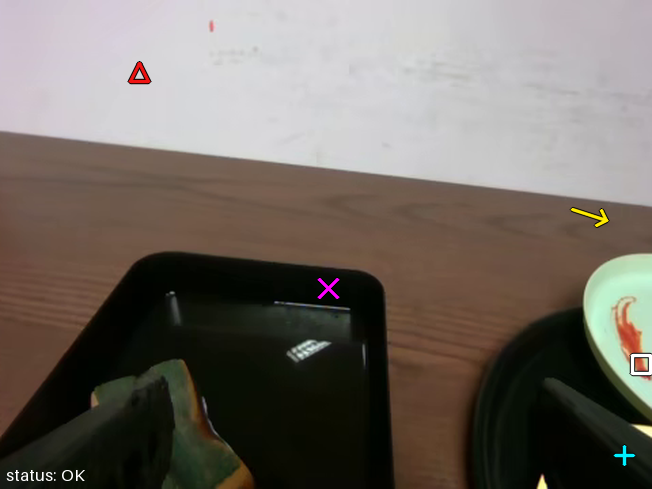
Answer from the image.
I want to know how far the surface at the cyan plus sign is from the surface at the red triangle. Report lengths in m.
0.639 m
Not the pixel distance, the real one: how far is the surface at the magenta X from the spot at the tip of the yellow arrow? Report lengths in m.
0.411 m
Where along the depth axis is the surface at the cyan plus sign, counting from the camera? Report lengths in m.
0.063 m
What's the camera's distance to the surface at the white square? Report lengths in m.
0.307 m
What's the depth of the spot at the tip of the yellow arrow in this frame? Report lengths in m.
0.542 m
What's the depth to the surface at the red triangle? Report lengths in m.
0.578 m
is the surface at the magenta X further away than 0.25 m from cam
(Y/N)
Y
